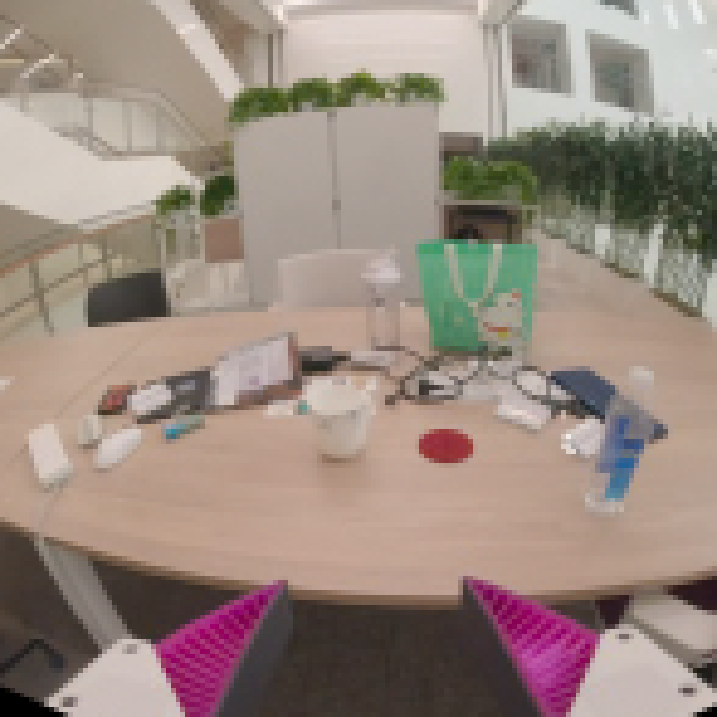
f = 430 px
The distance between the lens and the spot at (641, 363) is 93.7 cm.
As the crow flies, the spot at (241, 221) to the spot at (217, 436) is 283.5 cm.
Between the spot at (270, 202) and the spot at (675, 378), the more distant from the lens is the spot at (270, 202).
